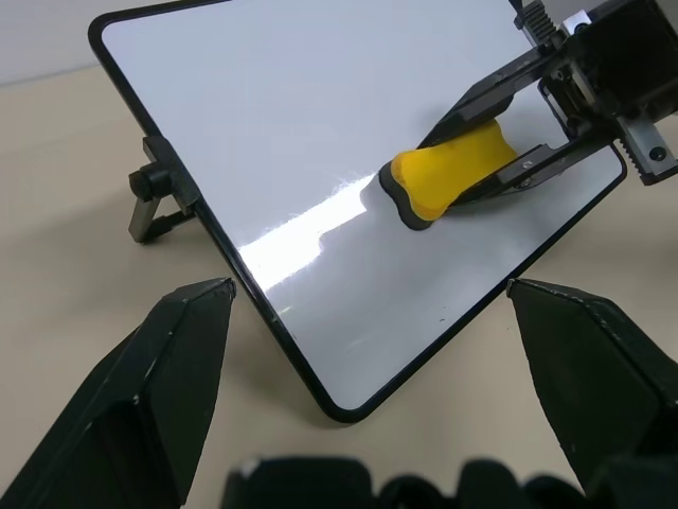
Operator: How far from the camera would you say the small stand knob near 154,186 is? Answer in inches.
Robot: ~6 in
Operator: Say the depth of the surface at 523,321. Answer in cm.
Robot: ~10 cm
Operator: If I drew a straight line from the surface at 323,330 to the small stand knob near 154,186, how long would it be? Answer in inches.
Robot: ~3 in
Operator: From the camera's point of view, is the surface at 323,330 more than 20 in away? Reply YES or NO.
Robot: NO
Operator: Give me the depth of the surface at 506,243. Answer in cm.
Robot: ~23 cm
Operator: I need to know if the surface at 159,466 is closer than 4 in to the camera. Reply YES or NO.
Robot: YES
